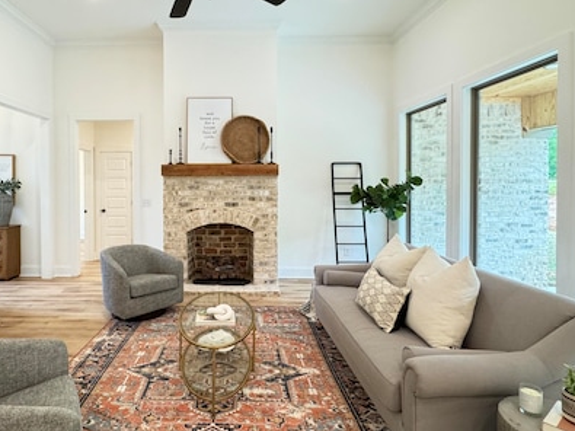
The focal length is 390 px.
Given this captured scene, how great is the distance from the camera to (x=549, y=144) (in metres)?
3.32

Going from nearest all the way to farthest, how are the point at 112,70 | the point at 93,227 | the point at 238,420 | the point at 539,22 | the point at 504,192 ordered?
the point at 238,420 → the point at 539,22 → the point at 504,192 → the point at 112,70 → the point at 93,227

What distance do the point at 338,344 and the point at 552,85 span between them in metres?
2.48

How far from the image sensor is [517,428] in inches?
65.5

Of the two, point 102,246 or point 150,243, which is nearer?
point 150,243

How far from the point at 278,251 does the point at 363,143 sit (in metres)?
1.89

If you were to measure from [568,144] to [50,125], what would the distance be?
18.2ft

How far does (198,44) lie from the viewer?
4.61 meters

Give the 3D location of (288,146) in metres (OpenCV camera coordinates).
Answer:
(-0.02, -0.97, 5.38)

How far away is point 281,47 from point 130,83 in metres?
2.16

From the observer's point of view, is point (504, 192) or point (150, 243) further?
point (150, 243)

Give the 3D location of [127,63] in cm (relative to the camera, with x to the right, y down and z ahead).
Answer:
(-224, -213, 494)

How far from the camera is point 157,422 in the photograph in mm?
2158

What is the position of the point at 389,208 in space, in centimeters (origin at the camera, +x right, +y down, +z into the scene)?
(116, -10, 497)

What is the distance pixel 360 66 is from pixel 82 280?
484 centimetres

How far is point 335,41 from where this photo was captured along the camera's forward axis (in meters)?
5.32

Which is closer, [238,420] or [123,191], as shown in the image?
[238,420]

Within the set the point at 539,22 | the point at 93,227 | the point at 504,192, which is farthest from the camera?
the point at 93,227

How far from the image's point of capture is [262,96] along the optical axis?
484 cm

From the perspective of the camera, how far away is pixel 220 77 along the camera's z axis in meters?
4.71

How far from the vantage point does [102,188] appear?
6.32 m

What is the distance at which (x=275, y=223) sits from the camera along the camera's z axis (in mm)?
4954

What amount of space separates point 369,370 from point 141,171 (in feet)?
13.3
